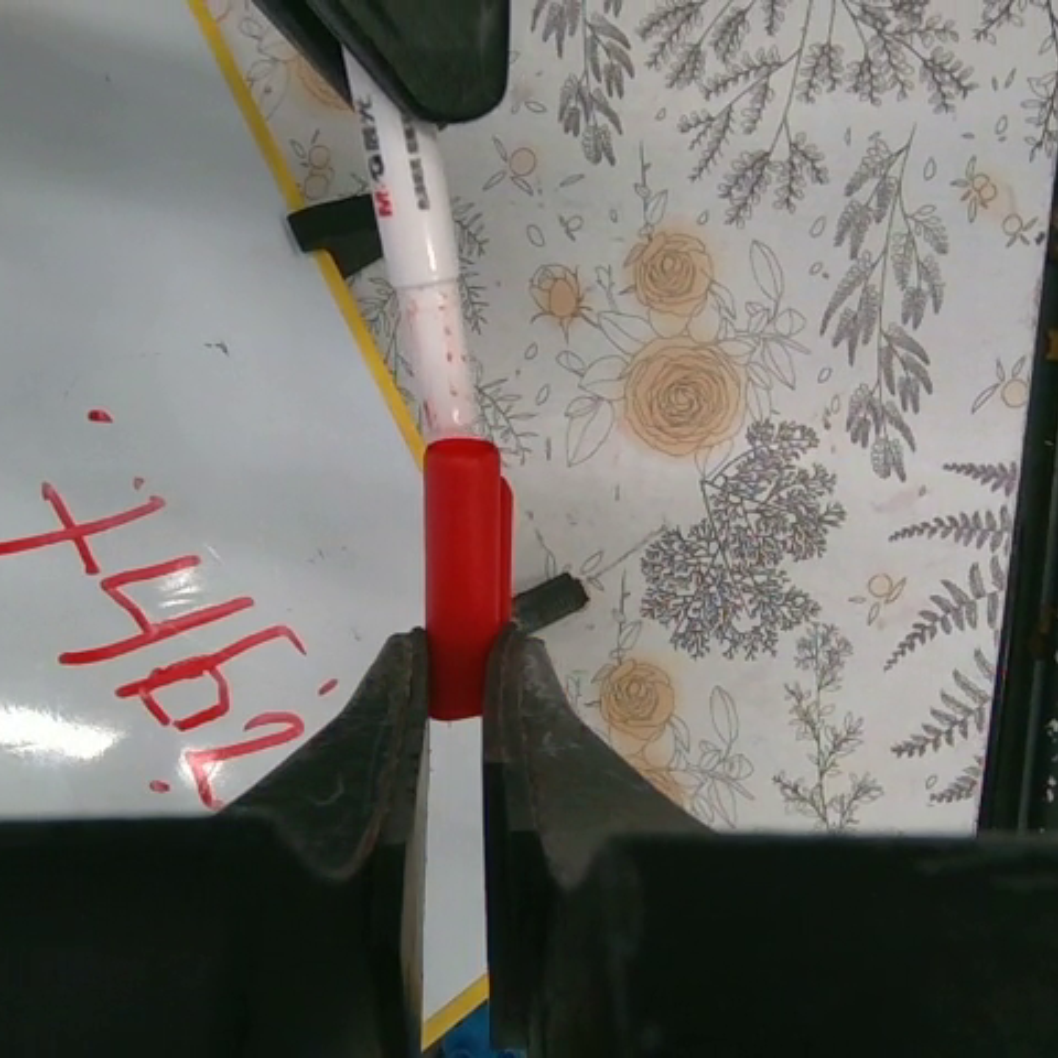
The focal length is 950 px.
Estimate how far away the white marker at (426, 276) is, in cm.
12.5
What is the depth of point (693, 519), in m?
0.32
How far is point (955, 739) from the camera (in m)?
0.31
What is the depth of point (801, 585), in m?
0.32
